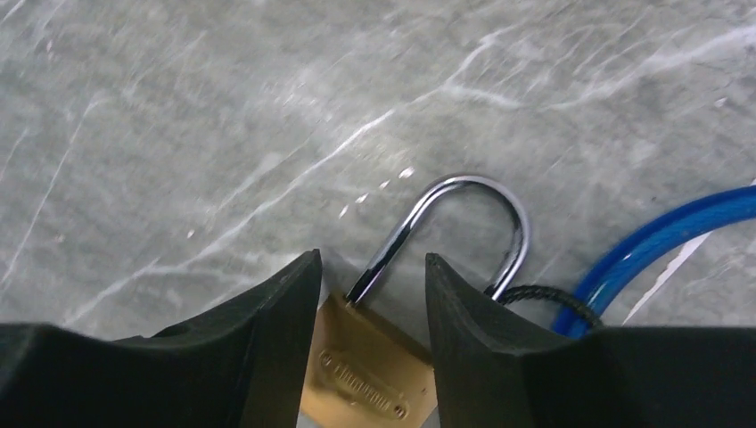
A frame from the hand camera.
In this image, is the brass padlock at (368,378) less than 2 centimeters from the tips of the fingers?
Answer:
no
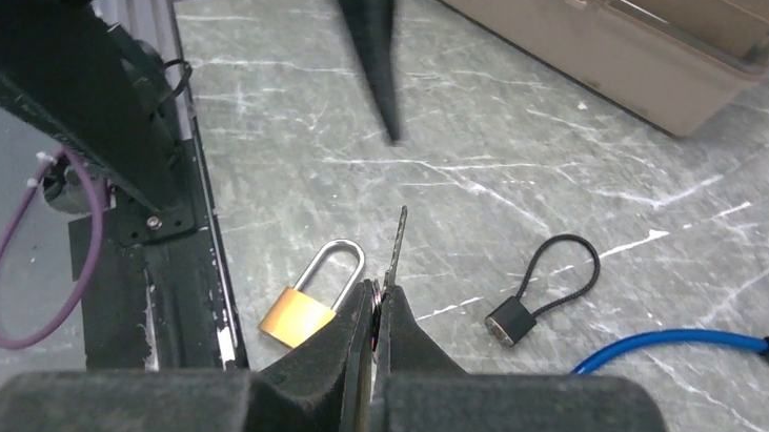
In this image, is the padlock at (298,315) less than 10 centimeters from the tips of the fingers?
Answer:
no
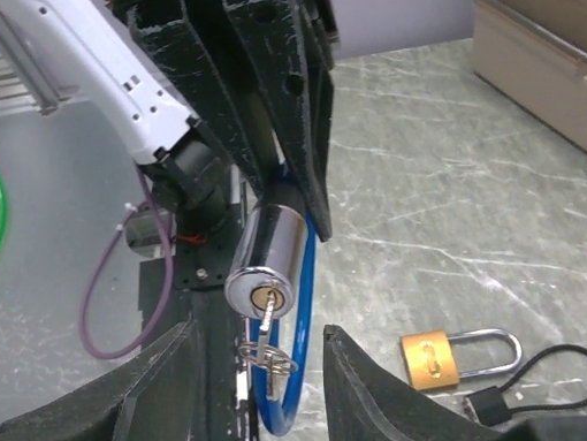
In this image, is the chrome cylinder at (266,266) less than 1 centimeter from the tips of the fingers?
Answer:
no
